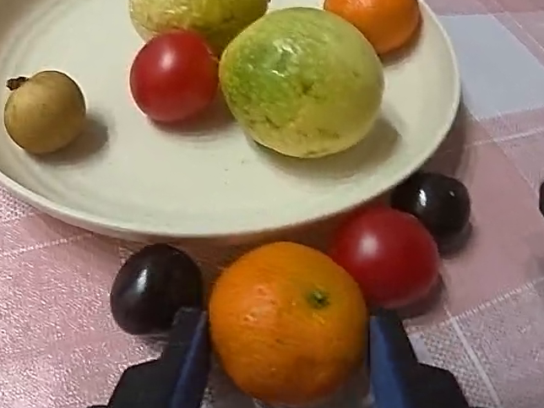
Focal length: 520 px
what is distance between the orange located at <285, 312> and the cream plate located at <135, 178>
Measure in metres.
Around 0.079 meters.

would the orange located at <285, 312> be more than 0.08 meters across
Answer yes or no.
No

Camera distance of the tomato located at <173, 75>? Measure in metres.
That's 0.166 meters.

